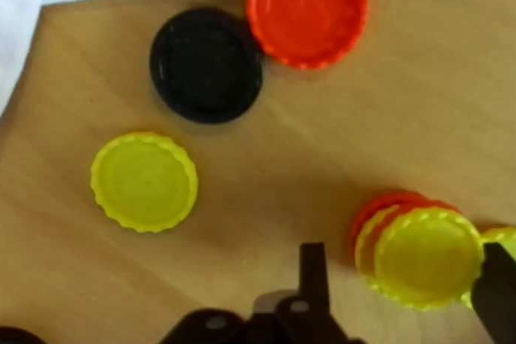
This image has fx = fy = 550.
<question>If pixels are streamed from the bottom row upward, does the yellow disc @ [142, 166] arrive after the black disc @ [206, 51]?</question>
<answer>no</answer>
<question>Which way, left or right, is the correct direction to pan the camera to centre the yellow disc @ [142, 166]?</question>
<answer>left</answer>
